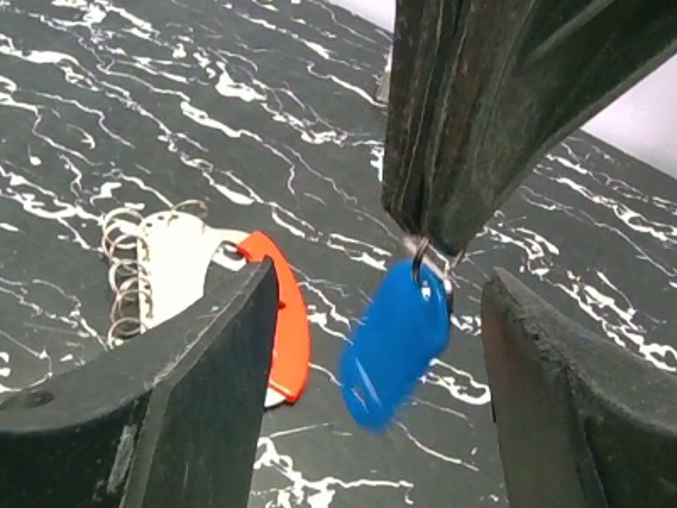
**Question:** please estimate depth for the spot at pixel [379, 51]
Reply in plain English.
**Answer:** I'd estimate 66 cm.

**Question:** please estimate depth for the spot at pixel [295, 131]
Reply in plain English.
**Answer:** I'd estimate 51 cm.

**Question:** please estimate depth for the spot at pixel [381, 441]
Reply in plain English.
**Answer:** I'd estimate 34 cm.

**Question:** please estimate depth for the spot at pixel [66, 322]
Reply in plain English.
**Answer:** I'd estimate 34 cm.

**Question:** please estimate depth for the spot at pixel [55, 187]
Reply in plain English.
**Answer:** I'd estimate 40 cm.

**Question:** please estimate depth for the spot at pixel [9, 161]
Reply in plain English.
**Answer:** I'd estimate 41 cm.

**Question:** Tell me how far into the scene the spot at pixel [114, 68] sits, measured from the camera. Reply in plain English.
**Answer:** 51 cm, roughly.

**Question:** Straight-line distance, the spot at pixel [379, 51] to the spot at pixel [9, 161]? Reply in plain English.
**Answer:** Best guess: 38 cm.

